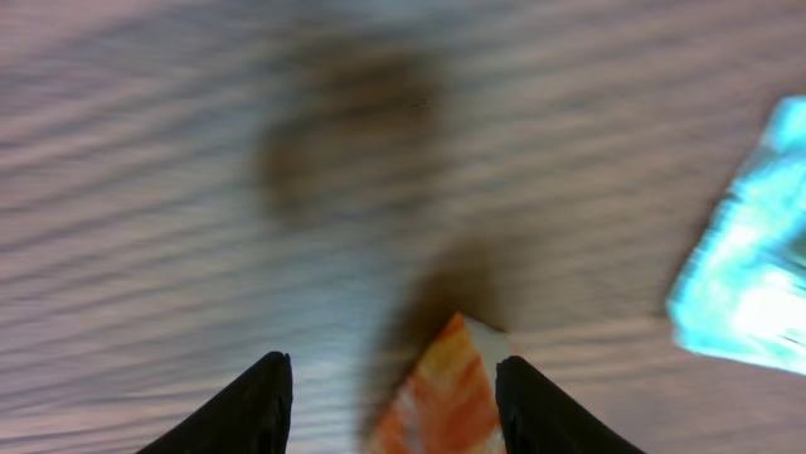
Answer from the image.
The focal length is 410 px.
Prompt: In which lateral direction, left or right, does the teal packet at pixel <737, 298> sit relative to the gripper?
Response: I'm going with right.

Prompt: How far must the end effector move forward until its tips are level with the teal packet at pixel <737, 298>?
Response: Approx. 3.5 centimetres.

